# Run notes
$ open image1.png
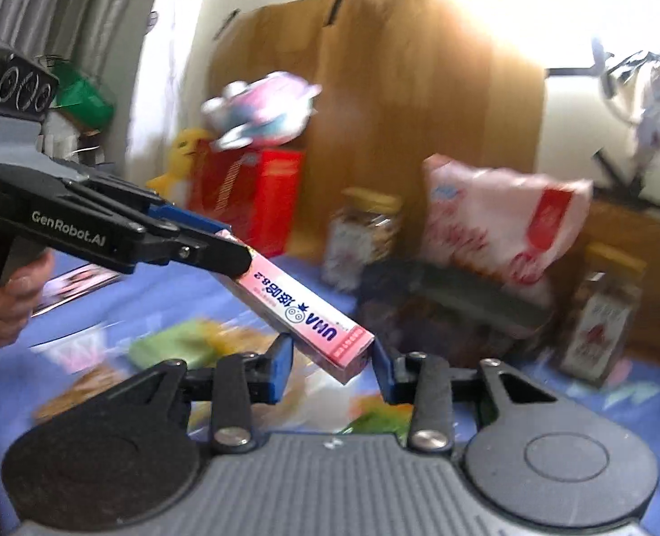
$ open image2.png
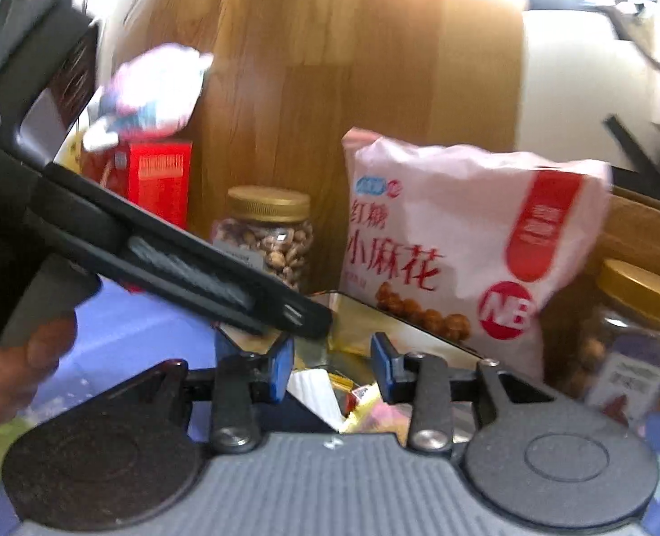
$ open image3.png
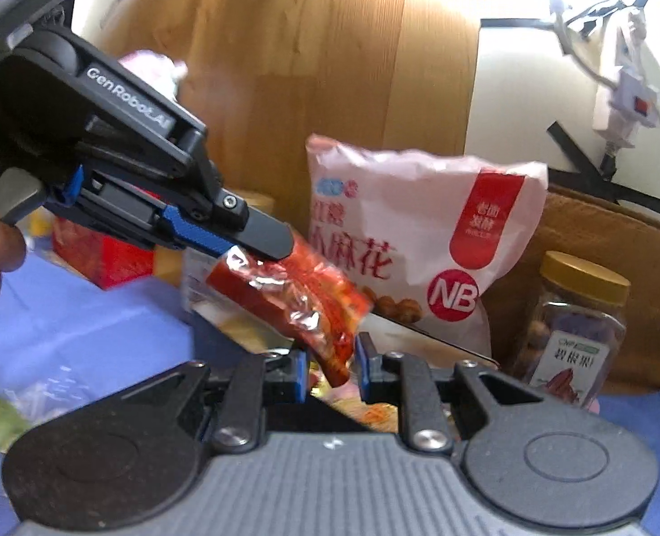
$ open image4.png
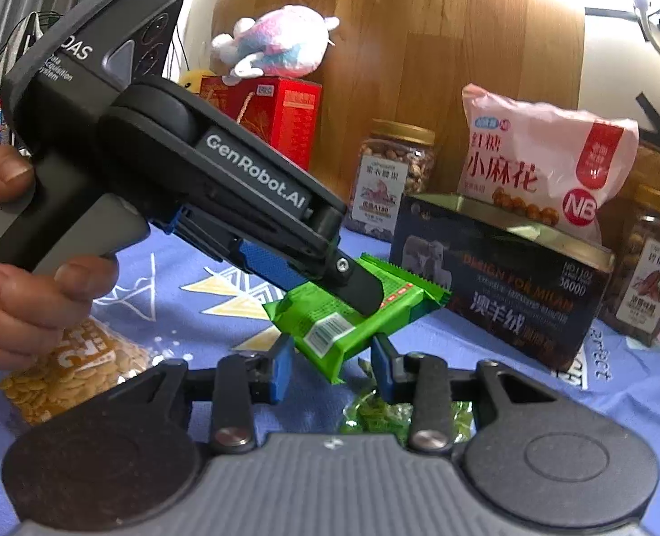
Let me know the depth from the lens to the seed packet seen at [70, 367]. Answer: Around 13.7 cm.
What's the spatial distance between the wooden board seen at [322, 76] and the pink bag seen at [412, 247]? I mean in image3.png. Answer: They're about 22.9 cm apart.
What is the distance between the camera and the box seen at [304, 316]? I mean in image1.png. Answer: I'd say 14.7 cm.
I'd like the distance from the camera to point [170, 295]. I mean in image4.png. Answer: I'd estimate 23.5 cm.
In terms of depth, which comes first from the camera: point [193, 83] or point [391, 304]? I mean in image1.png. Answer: Point [391, 304] is closer to the camera.
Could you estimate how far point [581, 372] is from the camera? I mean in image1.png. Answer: That's 31.2 cm.
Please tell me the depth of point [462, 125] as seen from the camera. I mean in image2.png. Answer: Estimated at 28.0 cm.
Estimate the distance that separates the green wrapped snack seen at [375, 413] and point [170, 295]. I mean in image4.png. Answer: I'd say 17.3 cm.
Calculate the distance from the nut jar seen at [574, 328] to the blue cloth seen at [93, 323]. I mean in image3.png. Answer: My estimate is 46.5 cm.
